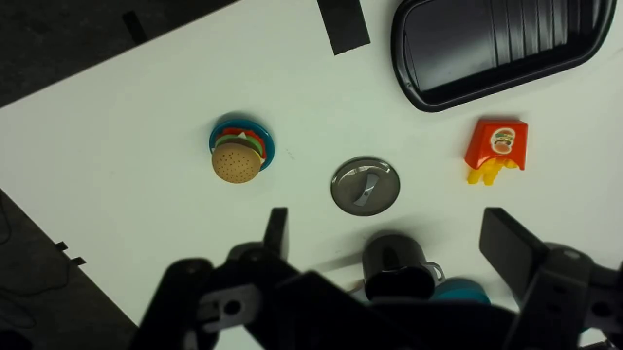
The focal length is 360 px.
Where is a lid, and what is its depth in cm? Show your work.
Pixel: (366, 181)
Edge pixels: (331, 186), (399, 186)
Apparent size = 399 - 331 = 68 px
Physical size: about 11.2 cm
Depth = focal length * physical size / apparent size = 360 * 11.2 / 68 = 59.3 cm
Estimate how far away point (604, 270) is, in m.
0.12
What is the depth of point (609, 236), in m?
0.64
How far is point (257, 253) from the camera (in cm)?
11.6
